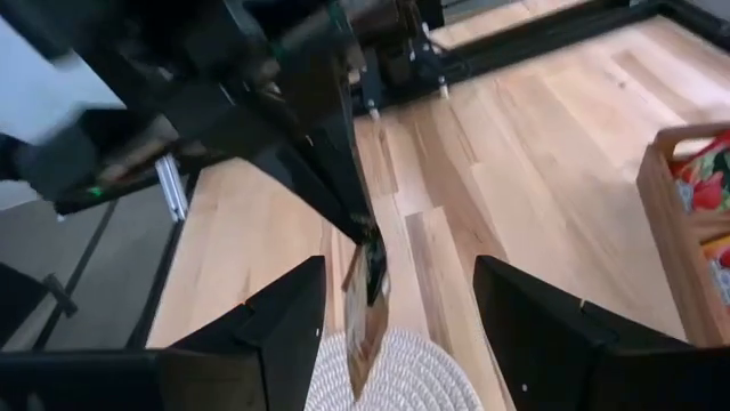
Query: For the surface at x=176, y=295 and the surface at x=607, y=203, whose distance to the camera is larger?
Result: The surface at x=176, y=295.
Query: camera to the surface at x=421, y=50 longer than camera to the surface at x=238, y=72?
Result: Yes.
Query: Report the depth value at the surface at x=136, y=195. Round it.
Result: 225 cm.
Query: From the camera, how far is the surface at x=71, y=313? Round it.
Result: 173 cm.
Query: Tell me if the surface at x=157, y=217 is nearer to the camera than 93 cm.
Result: No.
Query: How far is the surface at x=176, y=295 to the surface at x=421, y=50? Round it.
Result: 49 cm.
